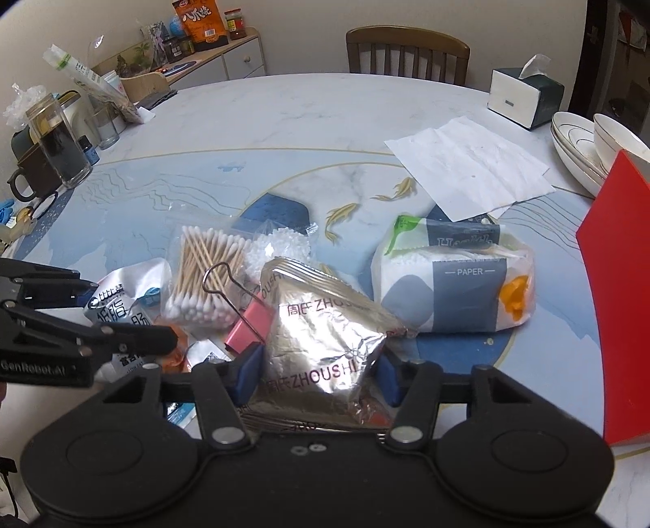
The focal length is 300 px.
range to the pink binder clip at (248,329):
0.174 metres
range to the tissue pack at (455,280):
0.161 metres
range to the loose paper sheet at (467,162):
0.287 metres
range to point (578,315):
0.176 metres
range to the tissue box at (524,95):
0.309 metres
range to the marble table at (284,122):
0.380 metres
